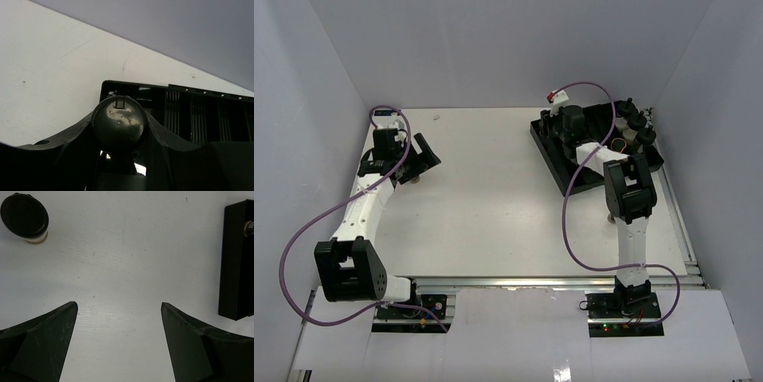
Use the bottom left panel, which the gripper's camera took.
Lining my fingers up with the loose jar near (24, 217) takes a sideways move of 9.1 centimetres to the left.
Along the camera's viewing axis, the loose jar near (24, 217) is 14.9 centimetres out.
